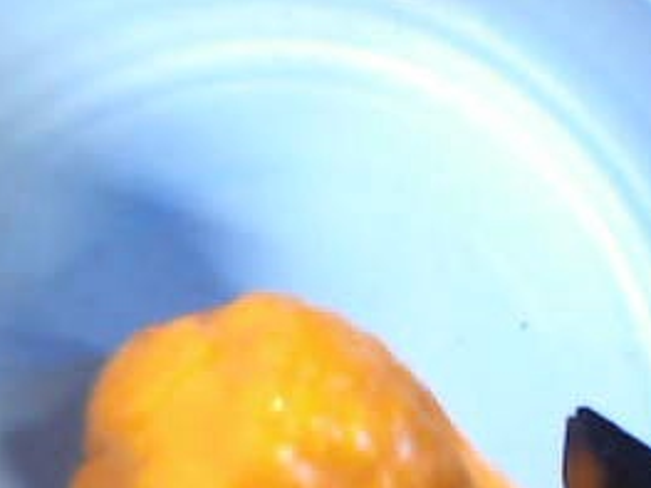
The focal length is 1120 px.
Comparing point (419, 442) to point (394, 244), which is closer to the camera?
point (419, 442)

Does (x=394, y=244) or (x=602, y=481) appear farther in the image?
(x=394, y=244)

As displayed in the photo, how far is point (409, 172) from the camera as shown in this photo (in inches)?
7.83

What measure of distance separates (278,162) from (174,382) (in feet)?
0.201

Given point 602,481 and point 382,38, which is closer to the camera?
point 602,481

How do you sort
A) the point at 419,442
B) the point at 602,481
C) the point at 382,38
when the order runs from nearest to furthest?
the point at 602,481 → the point at 419,442 → the point at 382,38

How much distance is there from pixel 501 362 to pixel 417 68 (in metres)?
0.054

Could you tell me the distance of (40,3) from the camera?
16.1 centimetres

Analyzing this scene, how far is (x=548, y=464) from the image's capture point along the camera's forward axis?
20.4 centimetres

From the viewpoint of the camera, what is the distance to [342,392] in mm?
137

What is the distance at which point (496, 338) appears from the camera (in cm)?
20.3

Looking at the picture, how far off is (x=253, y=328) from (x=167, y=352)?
13mm

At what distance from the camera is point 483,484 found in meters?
0.140

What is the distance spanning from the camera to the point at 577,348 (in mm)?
207

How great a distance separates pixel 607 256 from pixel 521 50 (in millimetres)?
41

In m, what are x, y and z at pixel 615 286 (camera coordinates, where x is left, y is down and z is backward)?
(-0.052, 0.007, -0.208)

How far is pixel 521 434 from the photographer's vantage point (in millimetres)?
203

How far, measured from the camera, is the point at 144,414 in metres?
0.142

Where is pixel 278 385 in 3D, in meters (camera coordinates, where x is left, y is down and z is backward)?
(0.006, 0.017, -0.136)

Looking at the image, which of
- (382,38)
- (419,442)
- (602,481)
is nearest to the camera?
(602,481)

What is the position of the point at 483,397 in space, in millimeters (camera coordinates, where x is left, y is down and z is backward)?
(-28, 27, -201)
